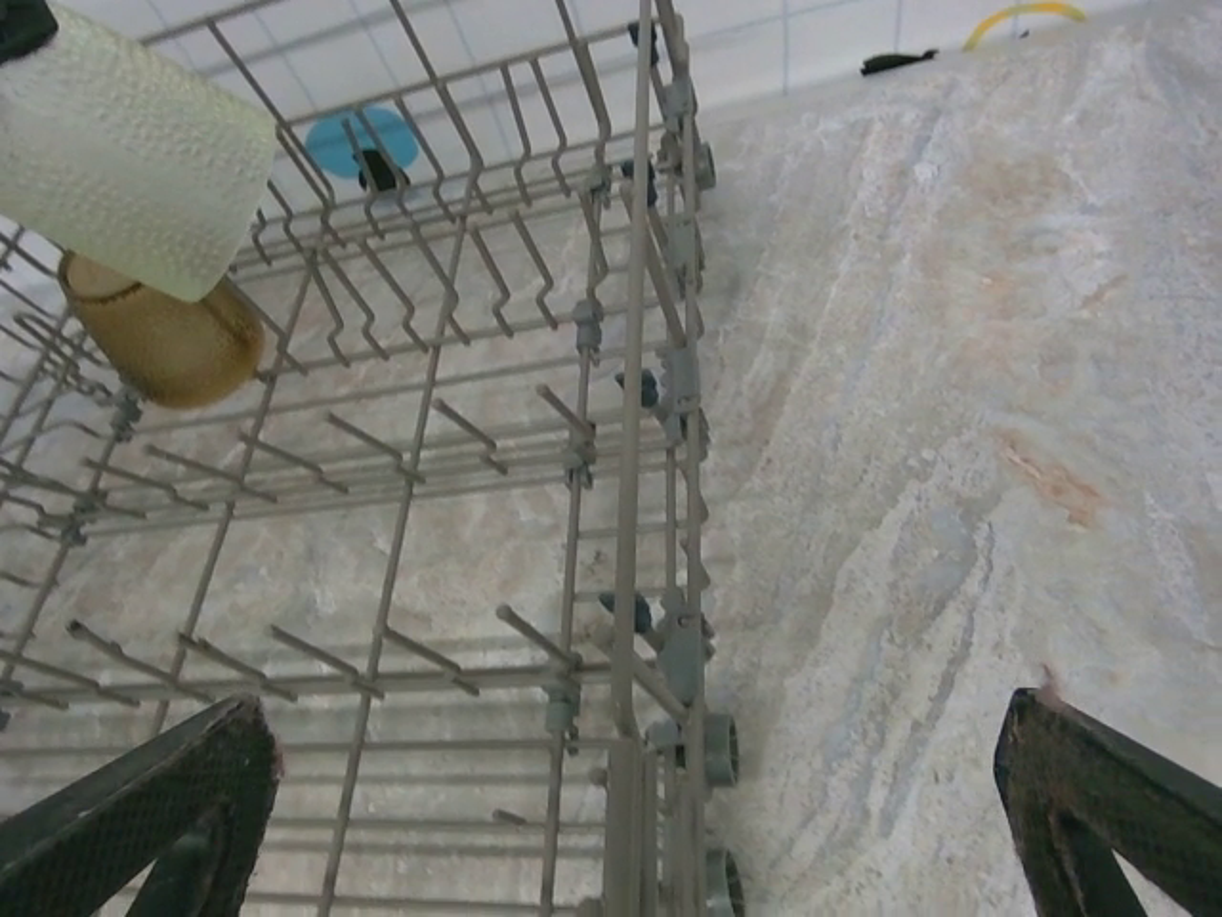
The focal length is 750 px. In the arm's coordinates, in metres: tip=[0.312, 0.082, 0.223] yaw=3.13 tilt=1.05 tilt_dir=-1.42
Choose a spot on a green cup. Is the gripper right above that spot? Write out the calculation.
Green cup: at (123, 142)
Going straight down, the gripper lands at: (797, 868)
Gap right in the picture ≈ -0.165 m
Gap up in the picture ≈ 0.189 m
Picture right, in the arm's axes = (cos(yaw), sin(yaw)) = (cos(3.13), sin(3.13)) = (-1.000, 0.012)
Picture up, in the arm's axes = (-sin(yaw), cos(yaw)) = (-0.012, -1.000)
Move = gap right × picture right + gap up × picture up = -0.165 × (-1.000, 0.012) + 0.189 × (-0.012, -1.000) = (0.163, -0.191) m
New position = tip + move = (0.312, 0.082) + (0.163, -0.191) = (0.475, -0.109) m
Length of the move = √(0.163² + (-0.191)²) = 0.251 m
Lined up (within 0.02 m)? 0.251 ≥ 0.02, so no
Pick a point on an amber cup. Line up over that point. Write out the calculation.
Amber cup: at (163, 335)
Going straight down, the gripper lands at: (797, 868)
Gap right in the picture ≈ -0.263 m
Gap up in the picture ≈ 0.224 m
Picture right, in the arm's axes = (cos(yaw), sin(yaw)) = (cos(3.13), sin(3.13)) = (-1.000, 0.012)
Picture up, in the arm's axes = (-sin(yaw), cos(yaw)) = (-0.012, -1.000)
Move = gap right × picture right + gap up × picture up = -0.263 × (-1.000, 0.012) + 0.224 × (-0.012, -1.000) = (0.260, -0.227) m
New position = tip + move = (0.312, 0.082) + (0.260, -0.227) = (0.572, -0.145) m
Length of the move = √(0.260² + (-0.227)²) = 0.345 m
Already lined up (within 0.02 m)? 0.345 ≥ 0.02, so no
